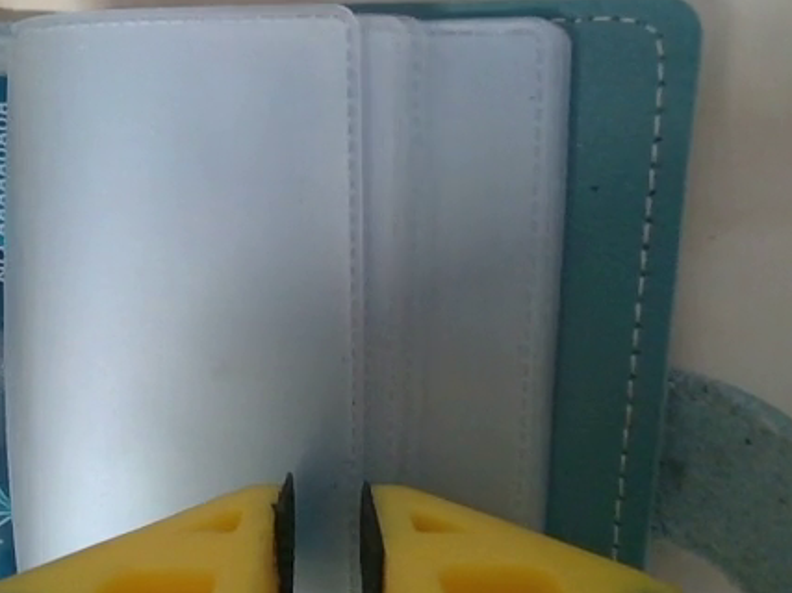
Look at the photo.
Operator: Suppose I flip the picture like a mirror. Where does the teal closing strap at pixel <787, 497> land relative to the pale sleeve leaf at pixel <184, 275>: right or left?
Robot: Left.
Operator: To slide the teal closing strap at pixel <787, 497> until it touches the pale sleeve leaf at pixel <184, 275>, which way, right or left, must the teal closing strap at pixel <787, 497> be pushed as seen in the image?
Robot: Left.
